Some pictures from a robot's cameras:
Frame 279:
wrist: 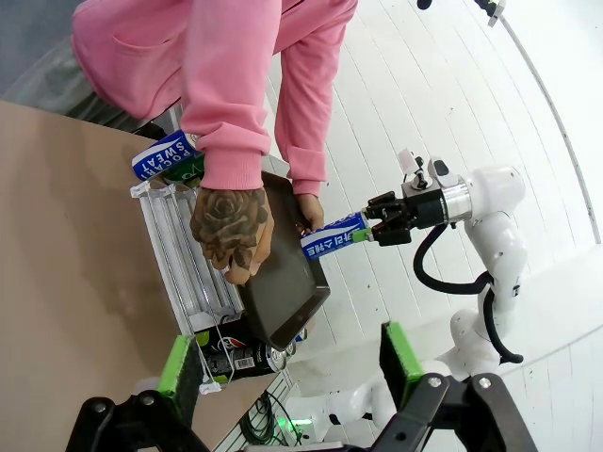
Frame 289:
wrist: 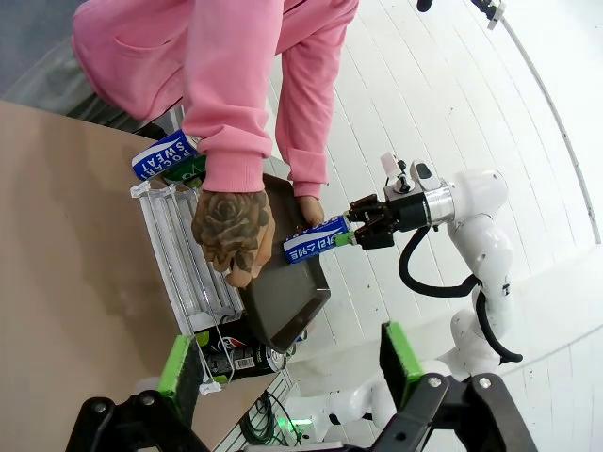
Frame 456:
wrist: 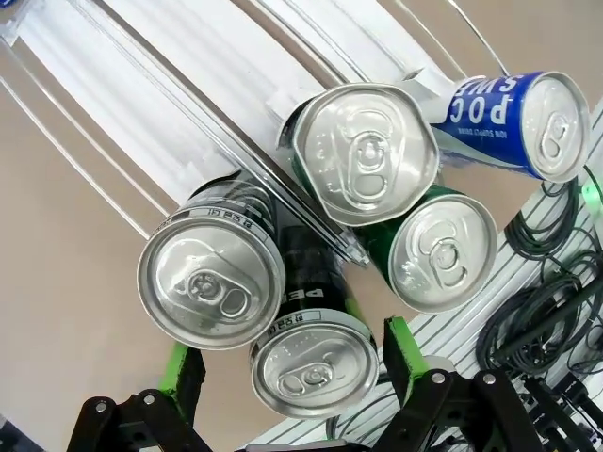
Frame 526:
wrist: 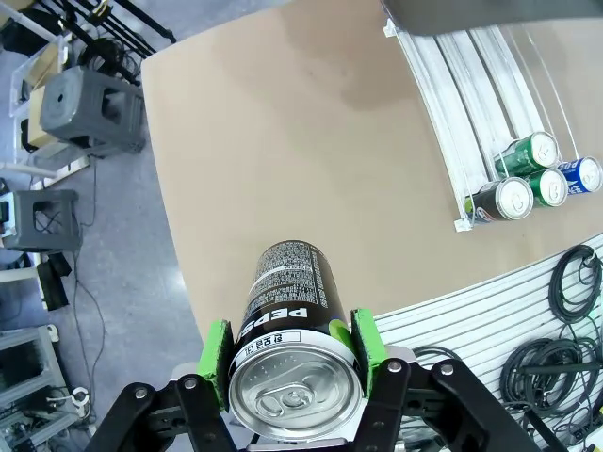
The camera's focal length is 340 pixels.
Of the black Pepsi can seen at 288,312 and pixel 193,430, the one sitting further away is the black Pepsi can seen at 288,312.
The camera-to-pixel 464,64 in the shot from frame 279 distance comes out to 1.85 m.
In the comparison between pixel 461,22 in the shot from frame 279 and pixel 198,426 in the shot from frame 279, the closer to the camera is pixel 198,426 in the shot from frame 279.
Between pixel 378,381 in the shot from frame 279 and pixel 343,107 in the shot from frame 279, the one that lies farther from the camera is pixel 343,107 in the shot from frame 279.
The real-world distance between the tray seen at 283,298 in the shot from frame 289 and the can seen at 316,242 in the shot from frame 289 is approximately 0.12 m.
